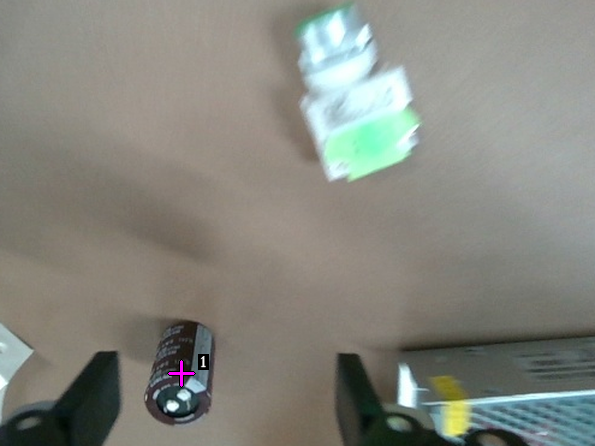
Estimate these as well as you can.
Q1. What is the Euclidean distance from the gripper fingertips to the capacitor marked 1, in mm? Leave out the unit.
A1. 47

